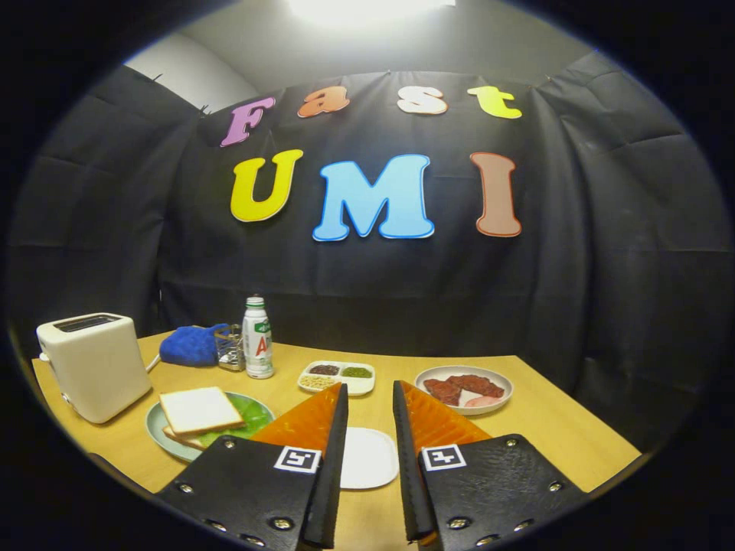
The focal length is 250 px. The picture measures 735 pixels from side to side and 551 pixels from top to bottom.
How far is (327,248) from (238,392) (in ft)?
1.691

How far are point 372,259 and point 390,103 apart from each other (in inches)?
27.94

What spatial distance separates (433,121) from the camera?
0.702 metres

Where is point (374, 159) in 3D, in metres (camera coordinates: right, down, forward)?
(0.019, -0.431, 0.732)

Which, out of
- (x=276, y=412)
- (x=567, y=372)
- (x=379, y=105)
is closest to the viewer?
(x=276, y=412)

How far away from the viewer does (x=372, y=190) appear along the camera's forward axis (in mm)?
721

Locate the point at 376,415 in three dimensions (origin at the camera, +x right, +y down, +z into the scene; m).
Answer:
(0.014, 0.275, 0.369)

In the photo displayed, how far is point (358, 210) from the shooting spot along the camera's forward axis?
72.7 cm

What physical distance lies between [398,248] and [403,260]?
4.3 cm

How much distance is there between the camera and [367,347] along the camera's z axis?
2.339 ft

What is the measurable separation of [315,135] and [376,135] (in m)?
0.237

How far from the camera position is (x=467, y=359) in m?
0.643

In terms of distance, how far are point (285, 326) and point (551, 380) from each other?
90.7 centimetres

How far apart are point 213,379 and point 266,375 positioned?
128 mm

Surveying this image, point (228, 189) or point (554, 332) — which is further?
point (228, 189)

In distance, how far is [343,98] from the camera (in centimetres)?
78.5

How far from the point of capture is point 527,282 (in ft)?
2.071

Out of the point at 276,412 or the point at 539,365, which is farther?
the point at 539,365

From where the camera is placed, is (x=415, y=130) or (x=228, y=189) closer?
(x=415, y=130)

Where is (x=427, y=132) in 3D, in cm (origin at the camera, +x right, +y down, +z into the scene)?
(19.9, -56.3, 70.4)

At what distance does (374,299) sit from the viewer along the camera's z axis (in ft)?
2.337

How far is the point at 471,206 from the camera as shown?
665mm

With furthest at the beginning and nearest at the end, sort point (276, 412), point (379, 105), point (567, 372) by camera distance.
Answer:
point (379, 105) > point (567, 372) > point (276, 412)
